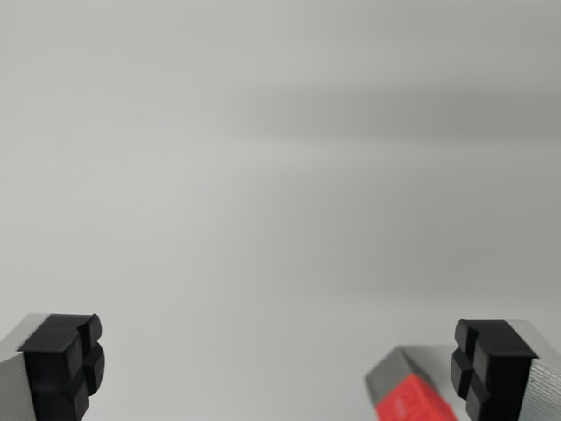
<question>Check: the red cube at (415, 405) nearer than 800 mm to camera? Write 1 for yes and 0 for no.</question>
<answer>1</answer>
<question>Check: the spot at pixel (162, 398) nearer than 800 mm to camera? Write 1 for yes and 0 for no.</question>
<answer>1</answer>
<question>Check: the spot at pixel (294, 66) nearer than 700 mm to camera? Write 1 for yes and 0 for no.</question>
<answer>1</answer>
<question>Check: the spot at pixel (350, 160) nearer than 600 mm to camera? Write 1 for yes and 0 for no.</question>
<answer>1</answer>
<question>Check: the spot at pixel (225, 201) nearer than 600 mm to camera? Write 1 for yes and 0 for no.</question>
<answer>1</answer>
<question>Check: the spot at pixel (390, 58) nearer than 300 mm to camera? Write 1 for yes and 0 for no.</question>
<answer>0</answer>
